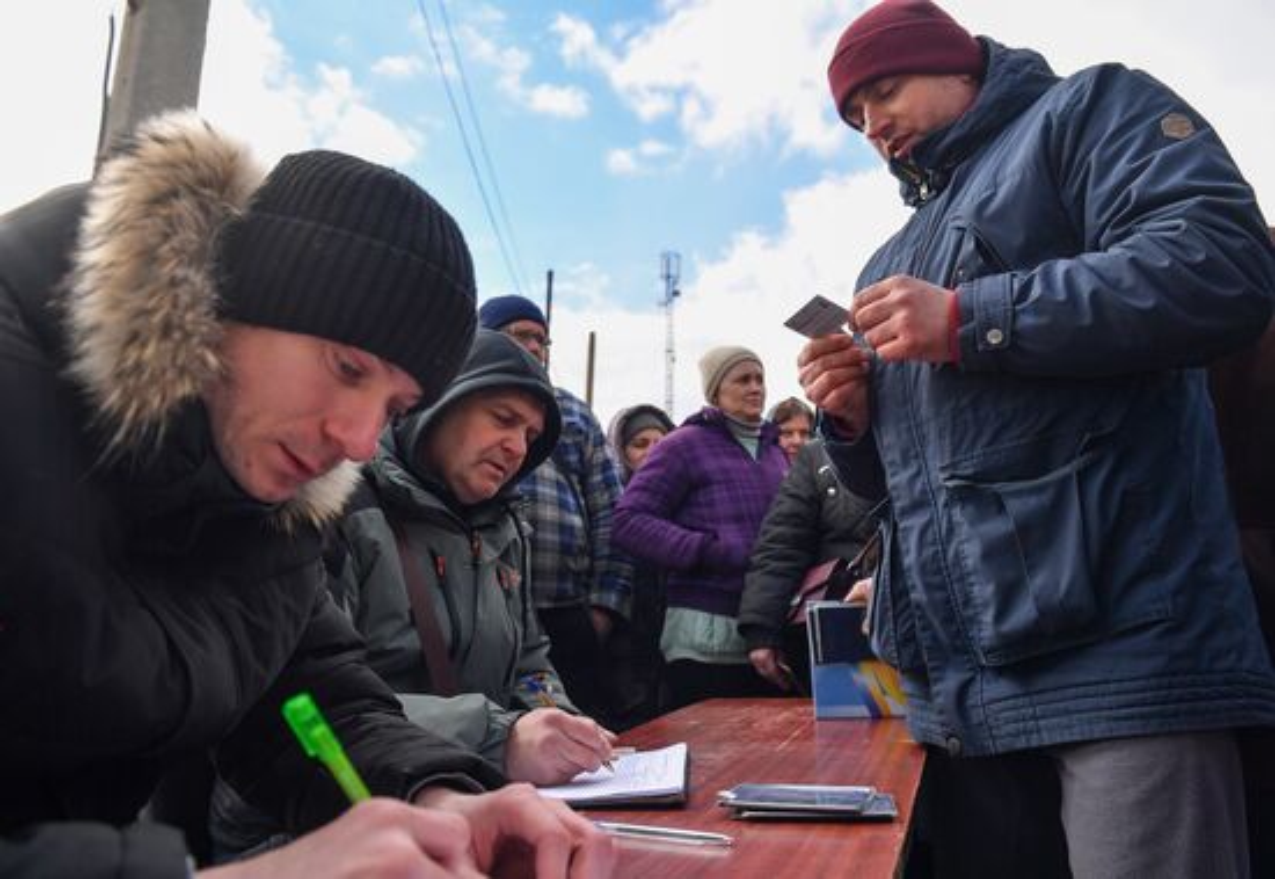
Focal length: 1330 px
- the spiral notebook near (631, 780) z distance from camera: 1.46 metres.
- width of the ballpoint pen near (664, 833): 0.01 metres.
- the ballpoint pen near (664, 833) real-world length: 0.13 metres.
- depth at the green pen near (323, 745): 0.91 metres.
